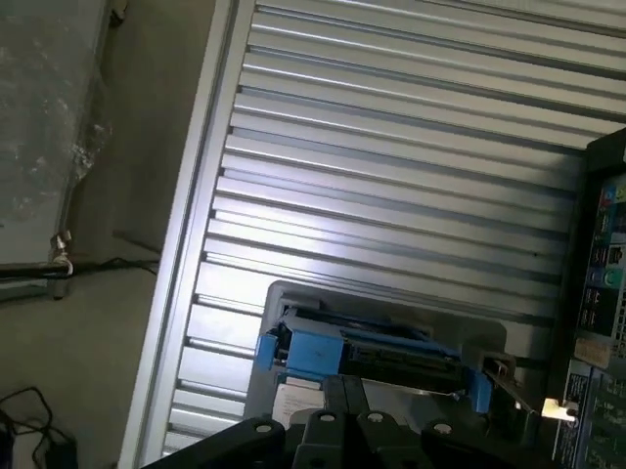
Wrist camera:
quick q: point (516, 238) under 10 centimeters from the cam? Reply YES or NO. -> NO
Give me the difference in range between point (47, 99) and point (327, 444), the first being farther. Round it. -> 93 centimeters
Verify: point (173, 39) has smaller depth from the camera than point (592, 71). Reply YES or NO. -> NO
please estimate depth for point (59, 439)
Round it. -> 116 centimeters
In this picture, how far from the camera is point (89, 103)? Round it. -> 110 centimeters
